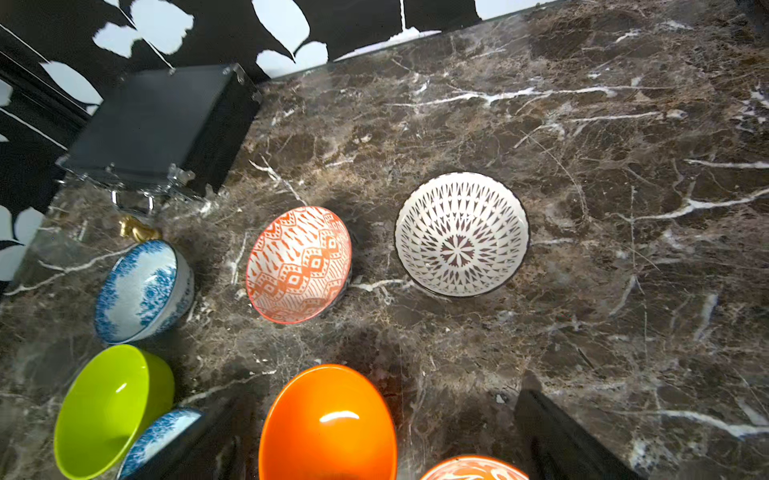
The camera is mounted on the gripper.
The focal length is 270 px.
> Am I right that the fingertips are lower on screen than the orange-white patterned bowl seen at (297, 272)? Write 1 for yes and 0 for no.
1
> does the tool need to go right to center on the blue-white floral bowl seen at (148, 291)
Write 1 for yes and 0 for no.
0
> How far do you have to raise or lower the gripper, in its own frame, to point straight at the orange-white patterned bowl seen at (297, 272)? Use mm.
Down: 79 millimetres
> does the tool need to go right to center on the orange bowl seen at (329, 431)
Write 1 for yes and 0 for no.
0
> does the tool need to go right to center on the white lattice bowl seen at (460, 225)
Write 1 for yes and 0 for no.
1
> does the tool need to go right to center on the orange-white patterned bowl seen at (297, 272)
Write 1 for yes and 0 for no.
0
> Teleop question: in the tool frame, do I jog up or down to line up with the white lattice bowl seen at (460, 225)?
Down
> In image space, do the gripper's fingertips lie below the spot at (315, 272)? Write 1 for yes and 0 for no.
1
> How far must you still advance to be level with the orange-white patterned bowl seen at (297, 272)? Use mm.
Around 208 millimetres
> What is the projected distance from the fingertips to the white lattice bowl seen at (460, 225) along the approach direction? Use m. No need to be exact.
Around 0.20 metres
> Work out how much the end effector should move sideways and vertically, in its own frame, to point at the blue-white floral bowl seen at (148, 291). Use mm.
Left: 314 millimetres, down: 123 millimetres
